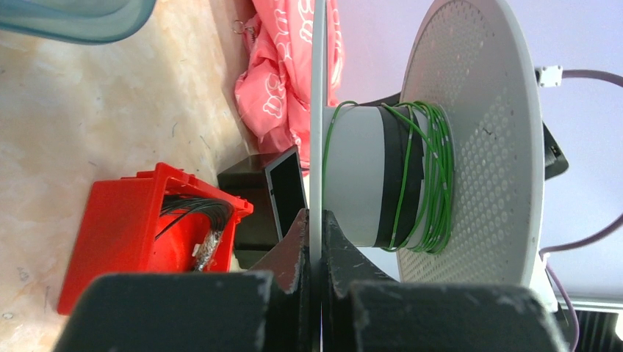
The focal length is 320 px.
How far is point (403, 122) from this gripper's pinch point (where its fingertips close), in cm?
6.6

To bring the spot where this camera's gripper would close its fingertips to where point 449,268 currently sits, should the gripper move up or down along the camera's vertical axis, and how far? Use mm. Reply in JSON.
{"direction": "down", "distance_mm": 23}

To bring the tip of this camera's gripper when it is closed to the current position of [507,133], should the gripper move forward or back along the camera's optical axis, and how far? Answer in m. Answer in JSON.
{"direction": "back", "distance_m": 0.043}

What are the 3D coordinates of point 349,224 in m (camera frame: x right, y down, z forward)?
(0.016, 0.024, 0.156)

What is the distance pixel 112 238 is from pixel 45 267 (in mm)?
49

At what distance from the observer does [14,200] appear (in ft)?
0.68

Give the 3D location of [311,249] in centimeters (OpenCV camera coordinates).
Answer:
(-0.2, 2.2, 9.5)

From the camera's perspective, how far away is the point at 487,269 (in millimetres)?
115

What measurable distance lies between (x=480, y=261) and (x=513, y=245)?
0.02 m

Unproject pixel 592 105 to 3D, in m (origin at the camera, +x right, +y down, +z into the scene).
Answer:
(0.576, -0.148, 0.655)

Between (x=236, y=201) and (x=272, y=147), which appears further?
(x=272, y=147)

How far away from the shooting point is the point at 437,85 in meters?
0.16

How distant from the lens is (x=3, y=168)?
0.665ft

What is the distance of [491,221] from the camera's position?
114 mm

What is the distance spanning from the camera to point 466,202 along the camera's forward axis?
132mm

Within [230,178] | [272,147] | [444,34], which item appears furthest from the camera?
[272,147]

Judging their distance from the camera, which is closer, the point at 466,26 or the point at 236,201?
the point at 466,26

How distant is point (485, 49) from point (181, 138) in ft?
1.07

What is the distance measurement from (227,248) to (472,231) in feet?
0.98

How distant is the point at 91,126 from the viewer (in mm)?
260

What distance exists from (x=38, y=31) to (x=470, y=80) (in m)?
0.20

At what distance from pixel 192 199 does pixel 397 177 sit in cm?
18.7

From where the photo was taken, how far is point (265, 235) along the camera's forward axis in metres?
0.42

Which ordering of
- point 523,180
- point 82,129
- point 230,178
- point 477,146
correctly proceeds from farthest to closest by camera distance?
1. point 230,178
2. point 82,129
3. point 477,146
4. point 523,180

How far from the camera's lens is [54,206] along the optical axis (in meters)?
0.23

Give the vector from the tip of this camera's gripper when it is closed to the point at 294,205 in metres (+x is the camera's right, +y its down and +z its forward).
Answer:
(-0.035, 0.029, 0.368)

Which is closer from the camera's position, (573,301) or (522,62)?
(522,62)
